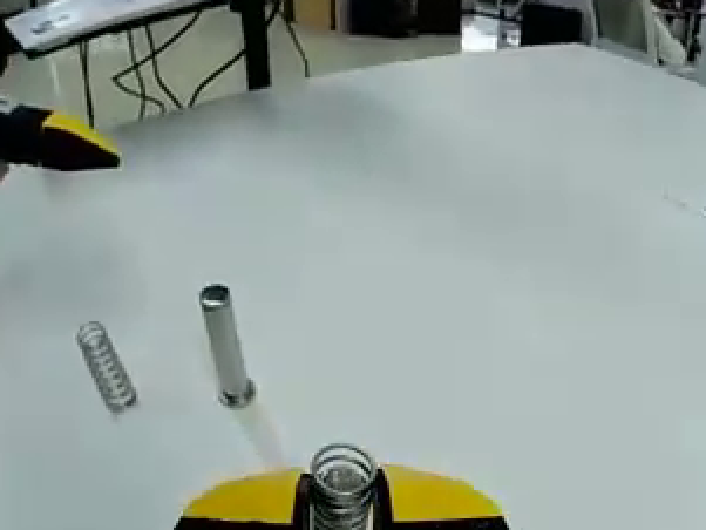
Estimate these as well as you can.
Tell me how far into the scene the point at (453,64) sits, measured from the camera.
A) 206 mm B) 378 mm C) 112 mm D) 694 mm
D
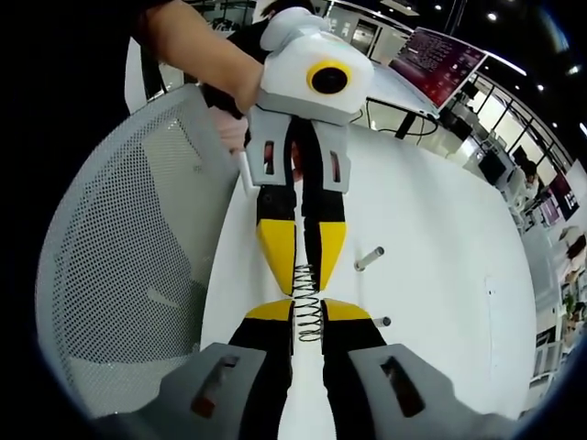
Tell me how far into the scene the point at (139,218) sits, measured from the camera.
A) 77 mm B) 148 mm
B
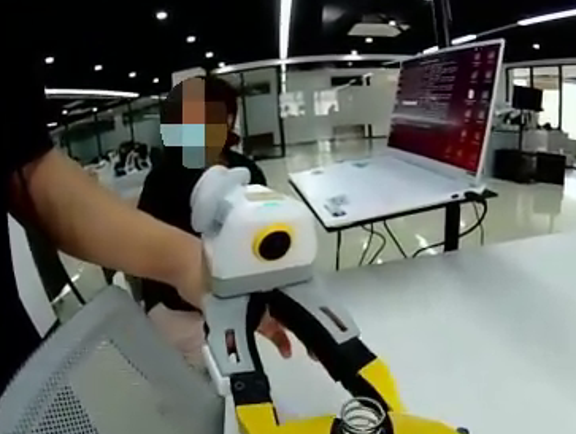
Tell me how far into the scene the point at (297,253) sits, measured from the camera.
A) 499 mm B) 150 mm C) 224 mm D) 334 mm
C
